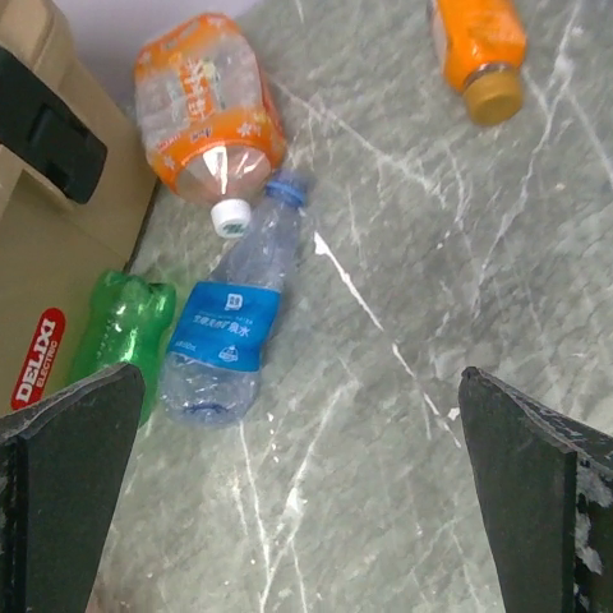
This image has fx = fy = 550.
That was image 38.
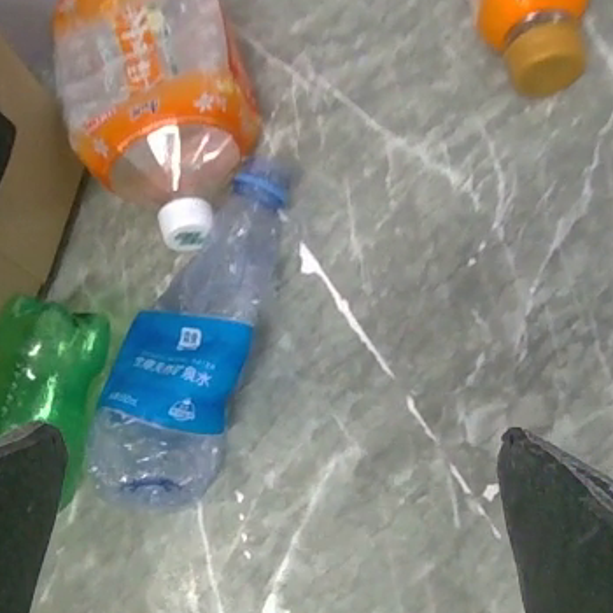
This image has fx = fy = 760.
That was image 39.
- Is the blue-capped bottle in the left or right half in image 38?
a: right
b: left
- b
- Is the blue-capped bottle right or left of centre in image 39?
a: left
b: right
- a
